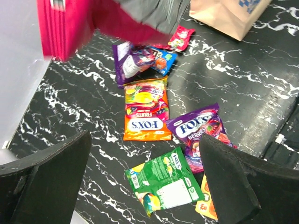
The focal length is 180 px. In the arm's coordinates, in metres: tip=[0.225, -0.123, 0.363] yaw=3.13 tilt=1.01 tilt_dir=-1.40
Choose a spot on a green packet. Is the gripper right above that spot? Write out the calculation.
Green packet: at (163, 184)
Where the gripper would land: (180, 134)
Gap right in the image ≈ -0.045 m
Gap up in the image ≈ -0.127 m
Image right, in the arm's axes = (cos(yaw), sin(yaw)) = (cos(3.13), sin(3.13)) = (-1.000, 0.012)
Image up, in the arm's axes = (-sin(yaw), cos(yaw)) = (-0.012, -1.000)
Move = gap right × image right + gap up × image up = -0.045 × (-1.000, 0.012) + (-0.127) × (-0.012, -1.000) = (0.047, 0.126) m
Goal = tip + move = (0.225, -0.123) + (0.047, 0.126) = (0.272, 0.003) m
Distance to move = √(0.047² + 0.126²) = 0.134 m
Lined up (within 0.02 m)? 0.134 ≥ 0.02, so no
